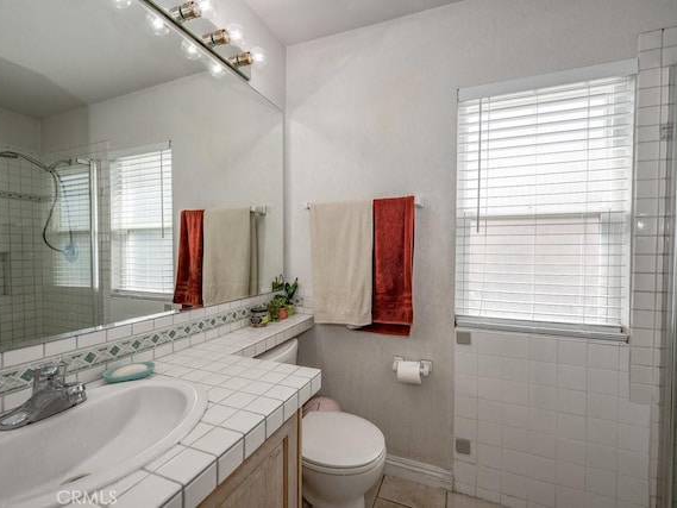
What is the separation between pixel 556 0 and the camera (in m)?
1.37

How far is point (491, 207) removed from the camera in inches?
59.8

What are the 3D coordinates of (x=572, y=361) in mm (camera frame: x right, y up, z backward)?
(1076, -491, -1357)

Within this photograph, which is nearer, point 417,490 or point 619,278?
point 619,278

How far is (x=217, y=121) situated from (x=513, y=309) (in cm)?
174

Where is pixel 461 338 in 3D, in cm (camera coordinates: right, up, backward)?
(63, -43, -153)

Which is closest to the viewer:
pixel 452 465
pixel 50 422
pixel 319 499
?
pixel 50 422

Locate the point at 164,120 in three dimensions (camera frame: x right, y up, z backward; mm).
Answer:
(-704, 541, -1239)

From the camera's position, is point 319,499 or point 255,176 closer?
point 319,499

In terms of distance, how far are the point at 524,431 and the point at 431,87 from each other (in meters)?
1.80

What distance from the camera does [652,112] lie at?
49.5 inches

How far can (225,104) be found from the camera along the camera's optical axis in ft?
5.03

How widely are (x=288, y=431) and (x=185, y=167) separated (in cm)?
114

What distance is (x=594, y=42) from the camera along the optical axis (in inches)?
52.0

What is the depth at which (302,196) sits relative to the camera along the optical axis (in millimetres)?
1907

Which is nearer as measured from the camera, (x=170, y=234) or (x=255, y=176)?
(x=170, y=234)

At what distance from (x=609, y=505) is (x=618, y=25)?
2.12m

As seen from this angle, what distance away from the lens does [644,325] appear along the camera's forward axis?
4.19ft

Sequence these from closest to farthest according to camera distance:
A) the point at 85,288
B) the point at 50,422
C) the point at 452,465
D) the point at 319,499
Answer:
1. the point at 50,422
2. the point at 85,288
3. the point at 319,499
4. the point at 452,465

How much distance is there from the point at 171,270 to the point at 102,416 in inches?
23.6

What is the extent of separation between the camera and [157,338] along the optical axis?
1.16m

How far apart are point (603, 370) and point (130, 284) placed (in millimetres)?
2000

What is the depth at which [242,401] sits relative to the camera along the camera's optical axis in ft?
2.71
